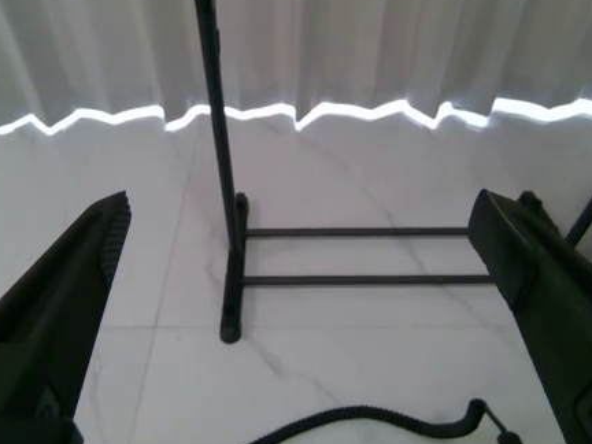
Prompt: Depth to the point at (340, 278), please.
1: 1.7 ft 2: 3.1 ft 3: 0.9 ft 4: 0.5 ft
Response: 2: 3.1 ft

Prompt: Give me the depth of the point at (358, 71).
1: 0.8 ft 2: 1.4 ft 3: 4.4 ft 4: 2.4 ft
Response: 3: 4.4 ft

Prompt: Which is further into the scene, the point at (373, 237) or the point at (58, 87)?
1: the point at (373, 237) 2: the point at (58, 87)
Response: 2: the point at (58, 87)

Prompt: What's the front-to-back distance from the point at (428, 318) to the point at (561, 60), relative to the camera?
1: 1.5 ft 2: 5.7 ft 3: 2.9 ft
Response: 1: 1.5 ft

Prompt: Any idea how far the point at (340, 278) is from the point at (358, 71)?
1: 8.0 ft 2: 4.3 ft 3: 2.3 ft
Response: 3: 2.3 ft

